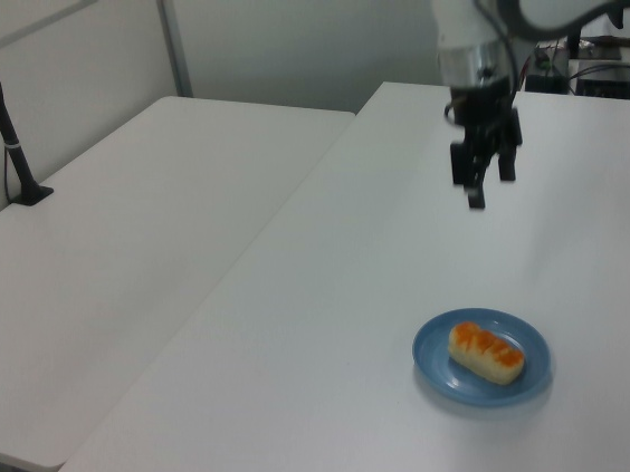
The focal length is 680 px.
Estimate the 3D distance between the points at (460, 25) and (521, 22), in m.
0.106
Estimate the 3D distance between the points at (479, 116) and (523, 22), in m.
0.161
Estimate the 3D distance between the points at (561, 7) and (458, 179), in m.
0.255
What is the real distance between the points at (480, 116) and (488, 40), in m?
0.094
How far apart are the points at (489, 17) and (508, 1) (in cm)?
9.2
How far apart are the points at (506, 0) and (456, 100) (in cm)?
17.3
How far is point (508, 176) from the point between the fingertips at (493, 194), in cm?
4.5
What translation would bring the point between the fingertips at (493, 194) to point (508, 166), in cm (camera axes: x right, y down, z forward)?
2.5, -4.1, 1.3
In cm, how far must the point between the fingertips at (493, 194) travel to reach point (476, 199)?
5.9
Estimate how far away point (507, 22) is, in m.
0.728
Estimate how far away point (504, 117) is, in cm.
86.1
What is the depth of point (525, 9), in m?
0.696
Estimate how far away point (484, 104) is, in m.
0.846
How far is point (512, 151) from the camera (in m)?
0.943
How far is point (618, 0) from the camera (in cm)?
68.8
